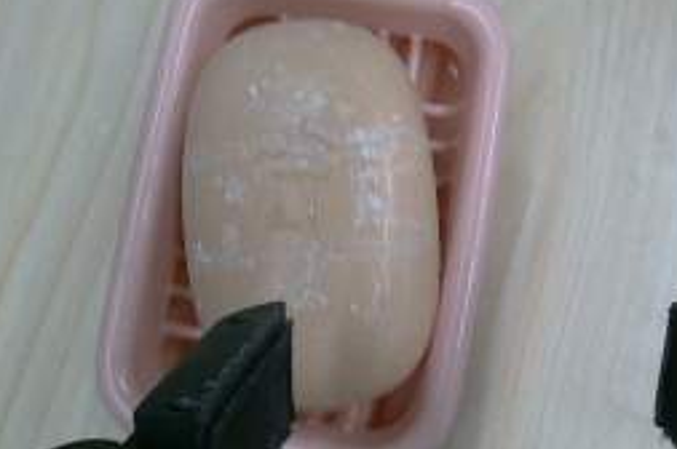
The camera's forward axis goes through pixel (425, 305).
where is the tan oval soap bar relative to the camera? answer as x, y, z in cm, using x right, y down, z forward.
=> -2.5, -2.3, 12.4
